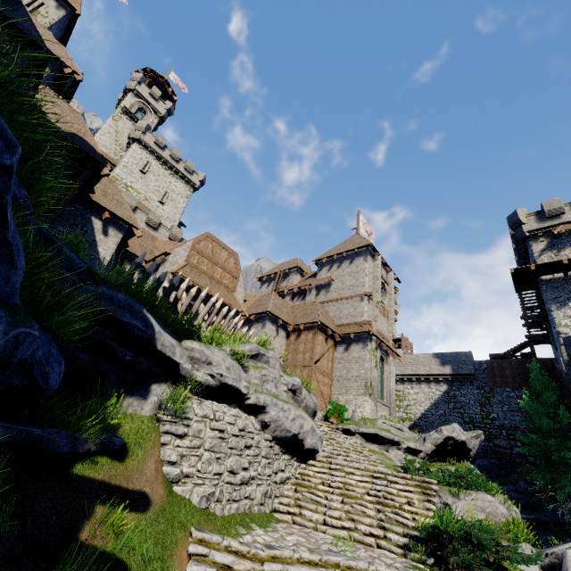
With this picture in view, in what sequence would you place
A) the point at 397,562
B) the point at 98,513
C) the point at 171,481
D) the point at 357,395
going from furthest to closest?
1. the point at 357,395
2. the point at 397,562
3. the point at 171,481
4. the point at 98,513

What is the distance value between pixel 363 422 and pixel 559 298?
2017 cm

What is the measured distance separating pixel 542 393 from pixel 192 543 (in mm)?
29035

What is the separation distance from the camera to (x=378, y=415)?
854 inches

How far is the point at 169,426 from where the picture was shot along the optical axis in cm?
715

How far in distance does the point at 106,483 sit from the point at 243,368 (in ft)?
18.3

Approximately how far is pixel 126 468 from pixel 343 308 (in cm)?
2266

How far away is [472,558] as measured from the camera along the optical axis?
743cm

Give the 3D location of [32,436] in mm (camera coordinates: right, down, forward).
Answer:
(-3907, 2336, 4410)

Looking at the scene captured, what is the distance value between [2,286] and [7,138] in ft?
5.22

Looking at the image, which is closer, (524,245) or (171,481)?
(171,481)

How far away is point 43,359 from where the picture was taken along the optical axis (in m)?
3.94

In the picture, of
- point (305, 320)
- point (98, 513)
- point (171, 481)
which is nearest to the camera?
point (98, 513)

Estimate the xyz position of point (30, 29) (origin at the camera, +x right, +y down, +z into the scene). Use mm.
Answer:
(-8030, -8058, 9000)

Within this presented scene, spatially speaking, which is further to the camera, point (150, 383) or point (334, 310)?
point (334, 310)

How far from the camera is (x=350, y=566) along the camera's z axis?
261 inches

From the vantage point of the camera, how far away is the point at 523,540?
8984 mm

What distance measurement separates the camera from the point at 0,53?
291 centimetres

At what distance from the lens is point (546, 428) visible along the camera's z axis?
22.0 meters

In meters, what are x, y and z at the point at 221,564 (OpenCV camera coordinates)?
(-1.29, 5.64, 5.78)

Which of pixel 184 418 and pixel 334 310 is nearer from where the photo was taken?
pixel 184 418

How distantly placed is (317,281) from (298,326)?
693cm

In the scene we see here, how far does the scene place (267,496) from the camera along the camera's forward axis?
9.55 meters
